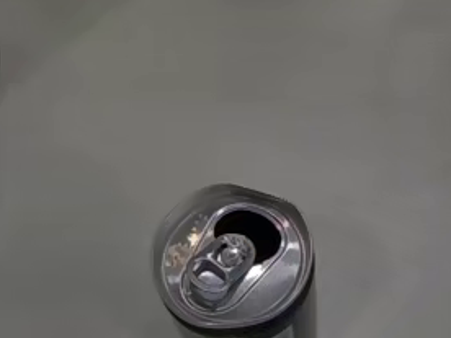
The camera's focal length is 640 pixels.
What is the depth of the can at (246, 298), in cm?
21.1
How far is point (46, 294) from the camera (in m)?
0.32
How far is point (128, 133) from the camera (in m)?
0.37
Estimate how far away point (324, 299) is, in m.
0.31
